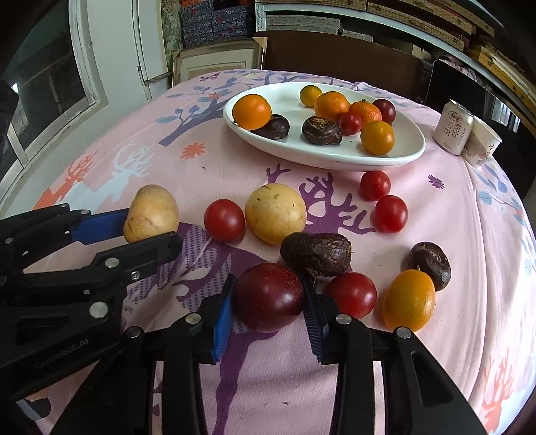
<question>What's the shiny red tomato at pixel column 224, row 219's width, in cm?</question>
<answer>2.7 cm.</answer>
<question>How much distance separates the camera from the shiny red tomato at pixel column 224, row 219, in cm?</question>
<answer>13.2 cm.</answer>
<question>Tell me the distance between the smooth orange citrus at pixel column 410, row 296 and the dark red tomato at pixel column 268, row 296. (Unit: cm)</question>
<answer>8.1 cm.</answer>
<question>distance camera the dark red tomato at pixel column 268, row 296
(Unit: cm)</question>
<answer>9.1 cm.</answer>
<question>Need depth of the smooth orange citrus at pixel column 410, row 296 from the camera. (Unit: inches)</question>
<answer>3.7 in.</answer>
